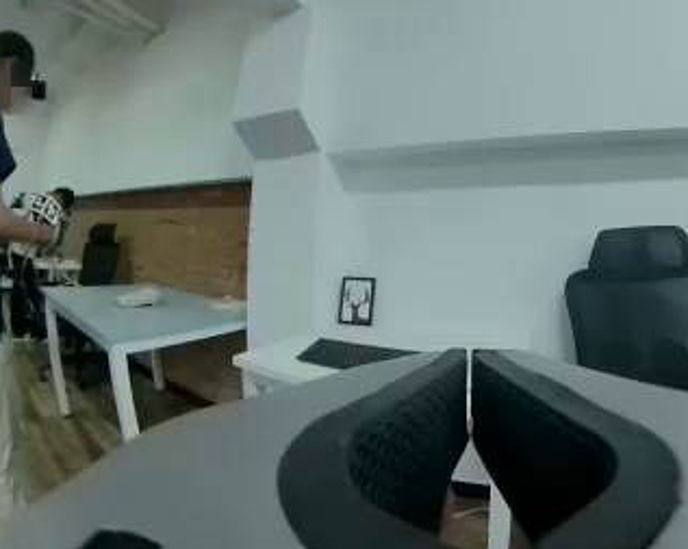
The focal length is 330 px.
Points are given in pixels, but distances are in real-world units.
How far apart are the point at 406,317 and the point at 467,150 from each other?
2.397ft

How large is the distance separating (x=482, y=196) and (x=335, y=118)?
27.93 inches

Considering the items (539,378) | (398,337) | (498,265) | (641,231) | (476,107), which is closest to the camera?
(539,378)

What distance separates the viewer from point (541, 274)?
3.451ft

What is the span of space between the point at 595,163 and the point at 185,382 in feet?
8.75

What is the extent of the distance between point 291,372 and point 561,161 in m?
1.14

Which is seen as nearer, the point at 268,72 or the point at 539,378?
the point at 539,378

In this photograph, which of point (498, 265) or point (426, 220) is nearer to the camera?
point (498, 265)

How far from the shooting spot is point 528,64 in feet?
2.80

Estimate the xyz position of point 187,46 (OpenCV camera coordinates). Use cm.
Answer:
(-125.7, -152.0, 207.3)

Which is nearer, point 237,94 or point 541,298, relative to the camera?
point 541,298

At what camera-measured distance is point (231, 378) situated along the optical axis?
2.03m

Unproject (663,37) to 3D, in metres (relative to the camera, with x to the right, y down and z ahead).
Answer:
(1.043, -0.782, 0.553)

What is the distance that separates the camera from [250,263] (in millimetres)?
1582

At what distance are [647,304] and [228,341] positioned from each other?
6.655 ft

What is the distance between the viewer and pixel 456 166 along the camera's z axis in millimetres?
1195

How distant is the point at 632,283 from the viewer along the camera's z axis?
0.78m

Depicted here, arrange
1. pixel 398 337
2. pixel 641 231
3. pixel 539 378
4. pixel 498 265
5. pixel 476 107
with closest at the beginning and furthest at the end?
pixel 539 378 < pixel 641 231 < pixel 476 107 < pixel 498 265 < pixel 398 337

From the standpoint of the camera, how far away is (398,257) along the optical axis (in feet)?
4.49

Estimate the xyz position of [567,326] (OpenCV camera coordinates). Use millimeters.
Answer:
(775, 231, 1016)

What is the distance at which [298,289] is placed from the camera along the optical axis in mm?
1424

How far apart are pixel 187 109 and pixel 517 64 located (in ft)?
6.59

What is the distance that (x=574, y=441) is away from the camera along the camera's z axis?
60 mm
